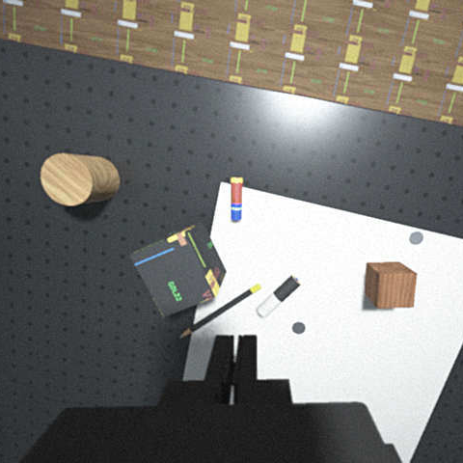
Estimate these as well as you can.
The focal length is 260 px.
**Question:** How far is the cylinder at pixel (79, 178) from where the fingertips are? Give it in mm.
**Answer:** about 259mm

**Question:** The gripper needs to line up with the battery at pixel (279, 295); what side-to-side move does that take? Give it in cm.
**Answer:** right 3.7cm

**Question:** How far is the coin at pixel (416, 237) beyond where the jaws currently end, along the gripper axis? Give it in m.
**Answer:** about 0.211m

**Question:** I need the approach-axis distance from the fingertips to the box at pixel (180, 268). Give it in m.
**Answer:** about 0.150m

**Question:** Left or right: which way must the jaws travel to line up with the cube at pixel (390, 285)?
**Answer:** right

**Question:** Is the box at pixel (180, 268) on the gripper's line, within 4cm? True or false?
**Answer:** false

